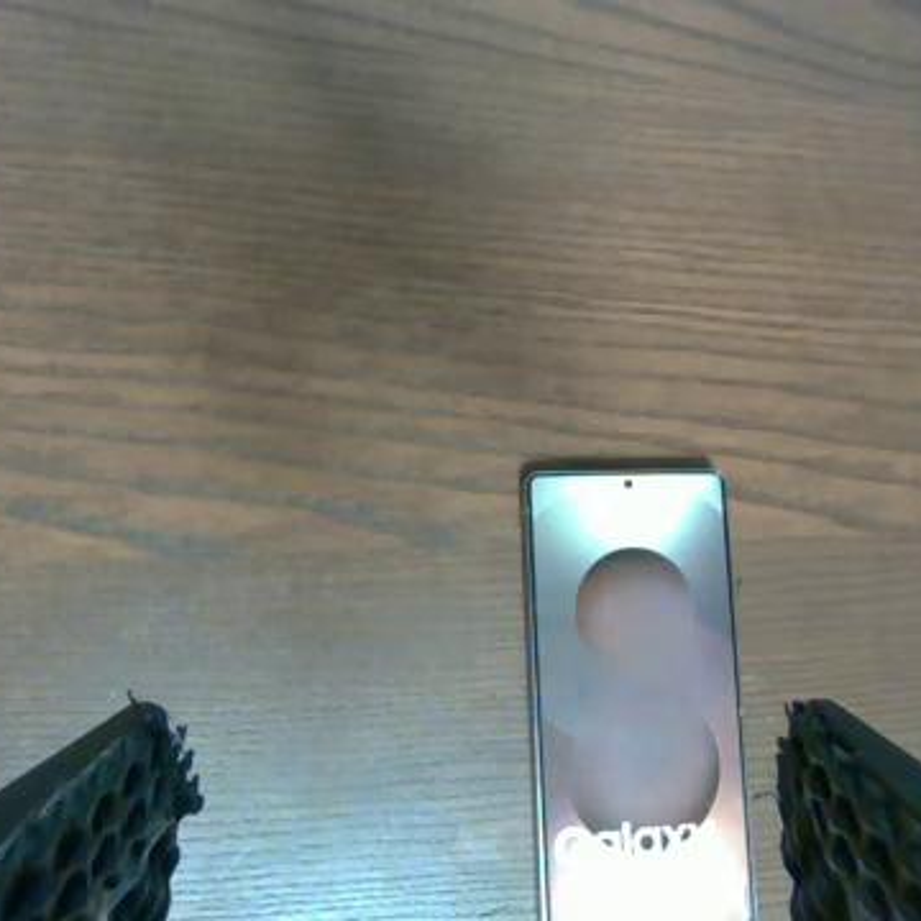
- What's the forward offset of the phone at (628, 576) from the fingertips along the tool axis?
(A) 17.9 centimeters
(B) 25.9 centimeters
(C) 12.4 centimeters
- (A) 17.9 centimeters
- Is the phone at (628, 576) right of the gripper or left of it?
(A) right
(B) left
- (A) right
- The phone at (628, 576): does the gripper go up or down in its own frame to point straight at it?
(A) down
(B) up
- (A) down
